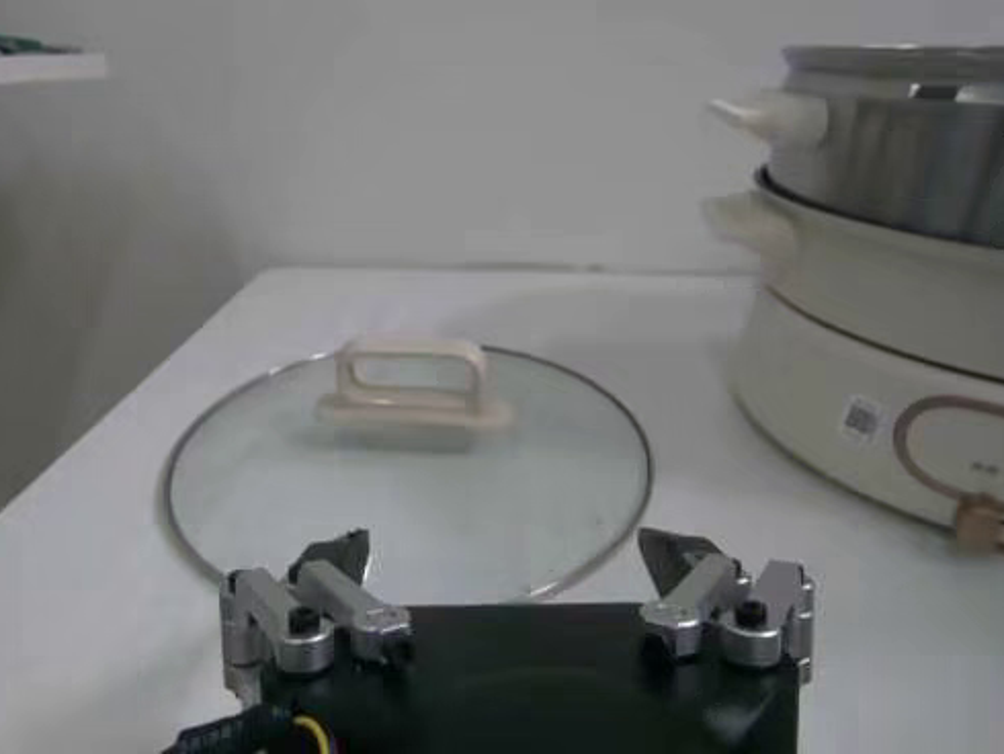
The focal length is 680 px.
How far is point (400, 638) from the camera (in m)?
0.152
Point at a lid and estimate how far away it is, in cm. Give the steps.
Pixel: (453, 445)
Opposite edges: (166, 472), (650, 472)
Size in pixels = 650 − 166 = 484 px
True size ≈ 27.8 cm
Depth = focal length × true size / size in pixels = 680 × 27.8 / 484 = 39.1 cm
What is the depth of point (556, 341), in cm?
55.5
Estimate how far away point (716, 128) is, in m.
0.641
